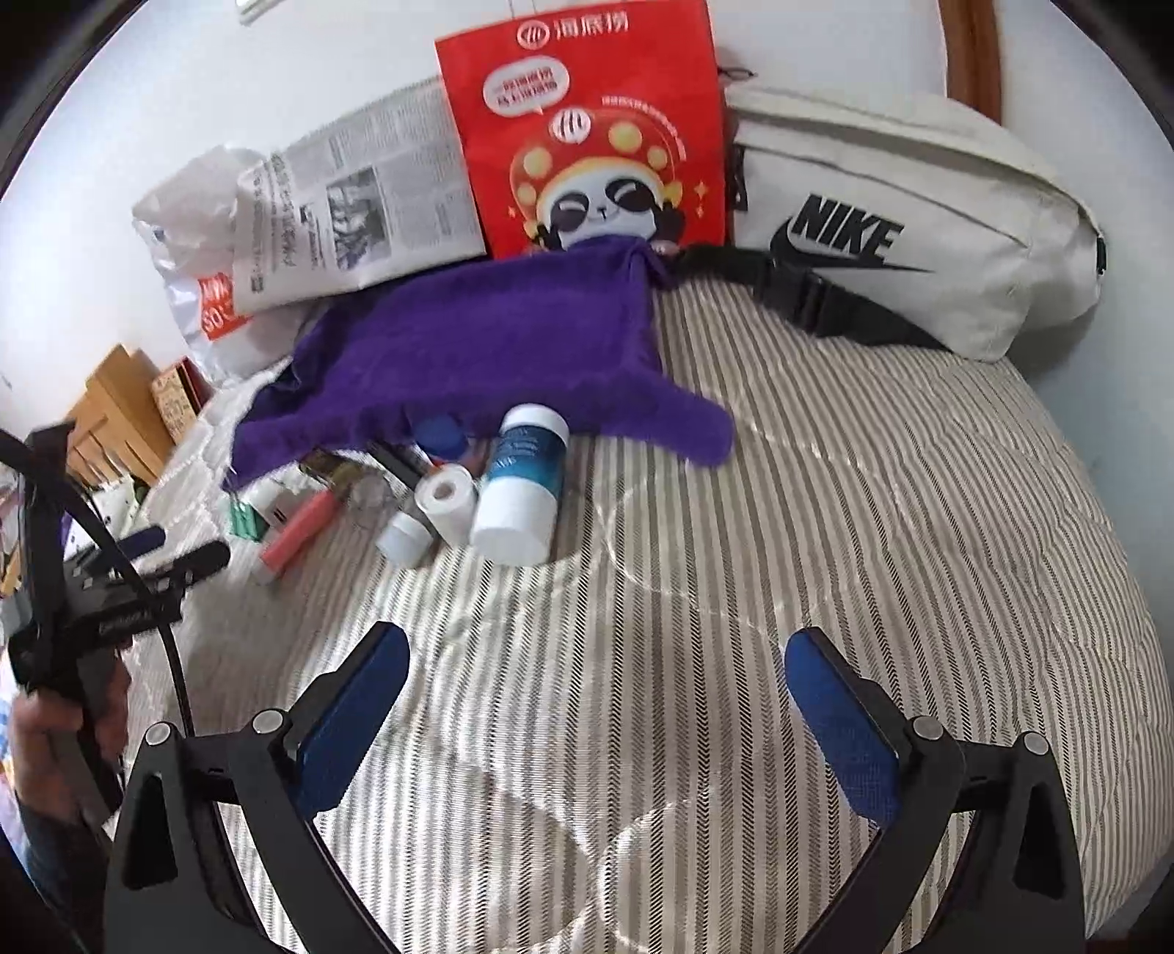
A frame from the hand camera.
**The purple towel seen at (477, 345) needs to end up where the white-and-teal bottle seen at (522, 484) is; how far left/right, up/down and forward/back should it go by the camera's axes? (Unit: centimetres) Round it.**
right: 6 cm, down: 12 cm and back: 14 cm

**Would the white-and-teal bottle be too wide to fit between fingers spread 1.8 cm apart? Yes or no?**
yes

